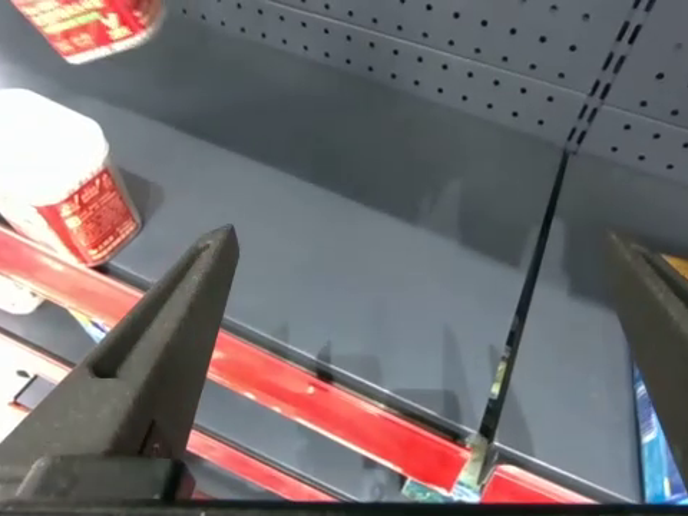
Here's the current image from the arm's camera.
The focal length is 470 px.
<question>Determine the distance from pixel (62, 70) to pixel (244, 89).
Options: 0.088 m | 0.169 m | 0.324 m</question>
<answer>0.169 m</answer>
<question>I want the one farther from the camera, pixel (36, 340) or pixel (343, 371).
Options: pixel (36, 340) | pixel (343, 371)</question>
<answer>pixel (36, 340)</answer>
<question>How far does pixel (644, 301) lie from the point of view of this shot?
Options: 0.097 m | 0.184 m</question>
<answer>0.097 m</answer>
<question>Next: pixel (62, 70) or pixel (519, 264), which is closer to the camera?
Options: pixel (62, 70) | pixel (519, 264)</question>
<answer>pixel (519, 264)</answer>
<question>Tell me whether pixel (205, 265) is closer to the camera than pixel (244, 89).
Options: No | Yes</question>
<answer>Yes</answer>
